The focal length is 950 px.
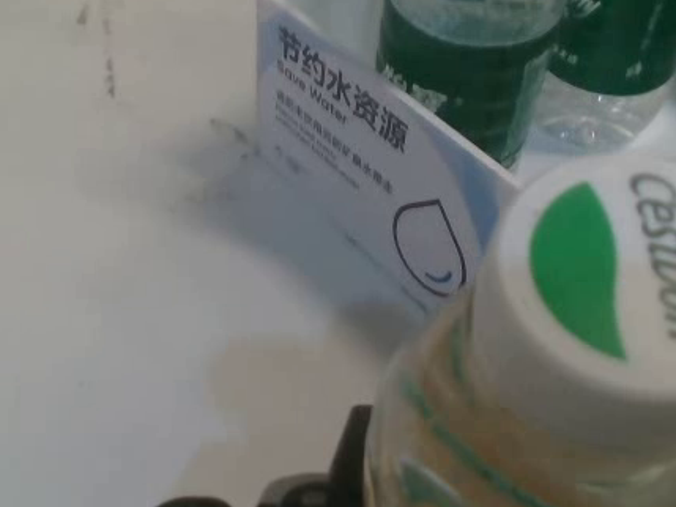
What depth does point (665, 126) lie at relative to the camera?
419 mm

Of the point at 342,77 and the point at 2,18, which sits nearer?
the point at 342,77

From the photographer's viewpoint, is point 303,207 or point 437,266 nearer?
point 437,266

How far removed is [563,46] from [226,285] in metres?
0.169

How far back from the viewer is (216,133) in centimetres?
41.0

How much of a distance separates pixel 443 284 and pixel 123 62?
0.635 feet

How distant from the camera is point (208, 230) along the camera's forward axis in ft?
1.217

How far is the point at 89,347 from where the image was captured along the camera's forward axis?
12.95 inches

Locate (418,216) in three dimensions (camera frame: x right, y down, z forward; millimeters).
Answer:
(28, -13, 334)

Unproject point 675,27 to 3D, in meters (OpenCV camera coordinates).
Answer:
(0.131, -0.088, 0.377)

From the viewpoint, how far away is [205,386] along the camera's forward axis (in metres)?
0.322

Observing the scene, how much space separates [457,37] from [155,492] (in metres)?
0.173

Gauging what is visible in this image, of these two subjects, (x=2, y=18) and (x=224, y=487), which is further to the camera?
(x=2, y=18)

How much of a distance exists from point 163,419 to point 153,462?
0.63 inches

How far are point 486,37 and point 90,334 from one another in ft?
0.550

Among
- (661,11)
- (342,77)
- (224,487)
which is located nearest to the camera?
(224,487)

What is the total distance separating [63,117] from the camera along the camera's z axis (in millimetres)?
408

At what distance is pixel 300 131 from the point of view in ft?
1.202

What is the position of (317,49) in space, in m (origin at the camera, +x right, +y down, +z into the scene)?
(-0.007, -0.071, 0.335)

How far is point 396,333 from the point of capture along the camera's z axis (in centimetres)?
34.4

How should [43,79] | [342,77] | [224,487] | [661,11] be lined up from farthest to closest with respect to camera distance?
1. [43,79]
2. [661,11]
3. [342,77]
4. [224,487]

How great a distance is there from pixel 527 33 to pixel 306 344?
12.8cm

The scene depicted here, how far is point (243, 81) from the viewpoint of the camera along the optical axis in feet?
1.428
